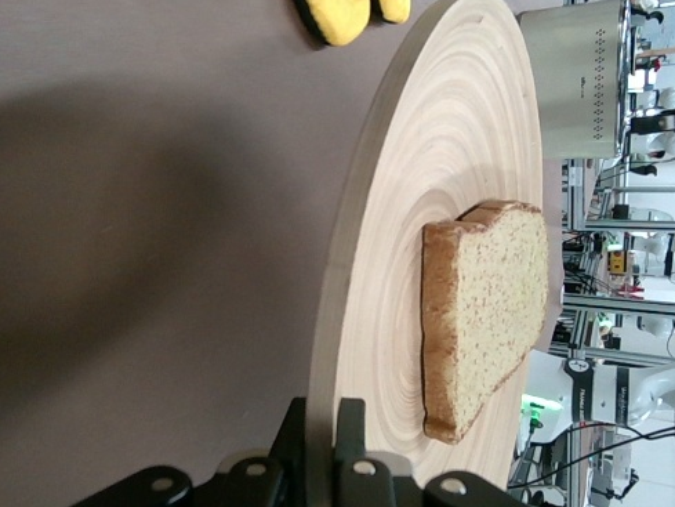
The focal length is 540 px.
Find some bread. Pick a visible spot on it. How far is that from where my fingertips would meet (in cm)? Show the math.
Where the fingertips would meet: pixel (324, 450), depth ≈ 16.4 cm
Bread: pixel (485, 318), depth ≈ 28.4 cm
Ahead = object depth - fingertip depth = 28.4 - 16.4 = 12.0 cm
Right of the fingertips ≈ 7.8 cm
Down from the fingertips ≈ -2.5 cm
Straight-line distance = √(ahead² + right² + down²) = √(12.0² + 7.8² + (-2.5)²) = 14.5 cm
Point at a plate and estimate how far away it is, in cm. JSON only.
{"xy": [429, 201], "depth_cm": 25.0}
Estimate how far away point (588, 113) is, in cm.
86.0
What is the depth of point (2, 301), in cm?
20.1
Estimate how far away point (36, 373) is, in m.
0.214
